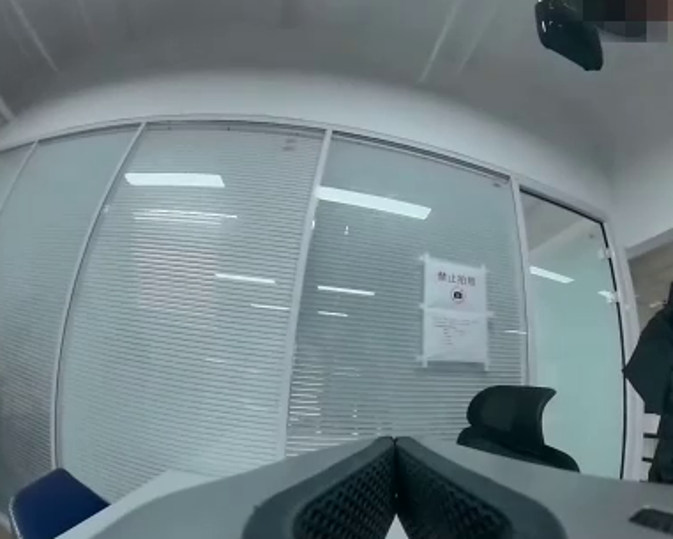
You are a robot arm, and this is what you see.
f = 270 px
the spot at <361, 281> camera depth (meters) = 1.052
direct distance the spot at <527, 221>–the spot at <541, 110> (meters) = 1.168
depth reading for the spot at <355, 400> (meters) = 0.891
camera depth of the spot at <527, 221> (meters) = 1.251
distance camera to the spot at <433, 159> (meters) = 1.310
